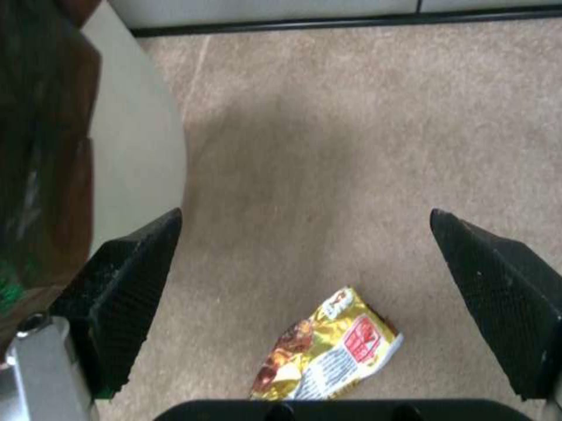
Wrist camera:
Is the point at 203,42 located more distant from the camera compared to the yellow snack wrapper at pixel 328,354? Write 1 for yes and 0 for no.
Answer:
1
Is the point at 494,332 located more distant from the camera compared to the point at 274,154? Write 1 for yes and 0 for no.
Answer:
0
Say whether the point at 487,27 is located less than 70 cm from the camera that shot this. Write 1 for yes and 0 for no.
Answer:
1
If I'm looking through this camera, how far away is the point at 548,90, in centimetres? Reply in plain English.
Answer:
The point at 548,90 has a depth from the camera of 39 cm.
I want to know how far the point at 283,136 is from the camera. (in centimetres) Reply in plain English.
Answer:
In camera coordinates, the point at 283,136 has a depth of 44 cm.
